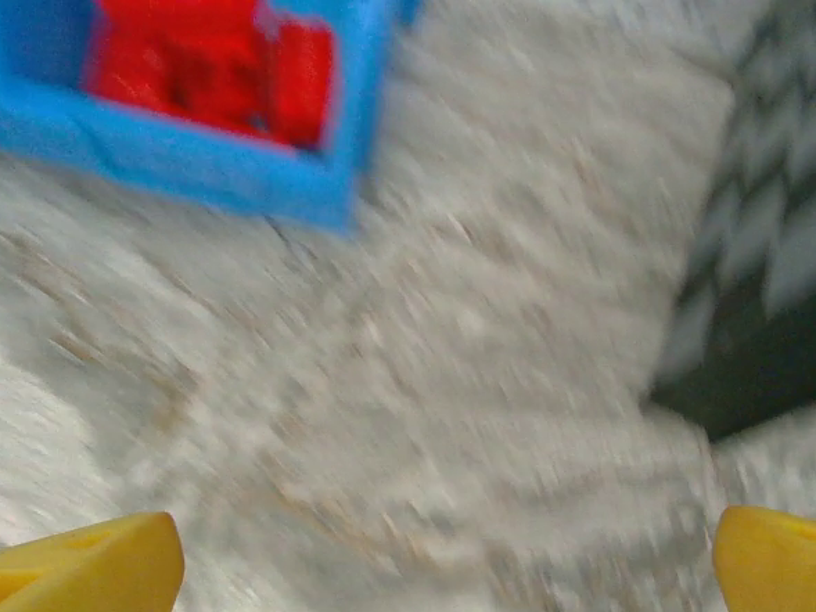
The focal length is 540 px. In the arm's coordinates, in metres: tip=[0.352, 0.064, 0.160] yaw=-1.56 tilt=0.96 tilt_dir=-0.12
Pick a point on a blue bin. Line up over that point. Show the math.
Blue bin: pixel (49, 123)
Where the gripper would land: (382, 591)
Offset right in the picture ≈ -0.147 m
Offset up in the picture ≈ 0.167 m
Picture right, in the arm's axes = (cos(yaw), sin(yaw)) = (cos(-1.56), sin(-1.56)) = (0.011, -1.000)
Picture up, in the arm's axes = (-sin(yaw), cos(yaw)) = (1.000, 0.011)
Move = offset right × picture right + offset up × picture up = -0.147 × (0.011, -1.000) + 0.167 × (1.000, 0.011) = (0.165, 0.149) m
Target = tip + move = (0.352, 0.064) + (0.165, 0.149) = (0.517, 0.213) m
Length of the move = √(0.165² + 0.149²) = 0.222 m
Lined up before moving (within 0.02 m)? 0.222 ≥ 0.02, so no
